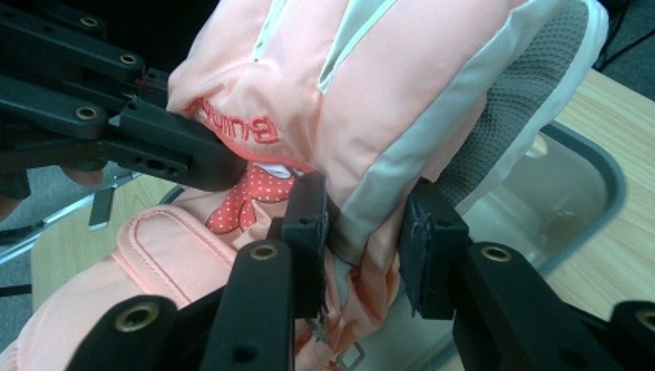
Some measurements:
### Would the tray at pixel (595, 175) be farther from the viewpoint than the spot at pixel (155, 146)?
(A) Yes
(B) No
(A) Yes

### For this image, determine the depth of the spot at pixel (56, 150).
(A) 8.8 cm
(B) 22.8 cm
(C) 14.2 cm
(A) 8.8 cm

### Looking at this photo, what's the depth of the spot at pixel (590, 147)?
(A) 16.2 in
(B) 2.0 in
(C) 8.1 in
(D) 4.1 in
(C) 8.1 in

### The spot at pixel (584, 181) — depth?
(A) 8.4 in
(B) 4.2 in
(A) 8.4 in

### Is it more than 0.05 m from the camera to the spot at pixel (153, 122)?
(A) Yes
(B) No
(A) Yes

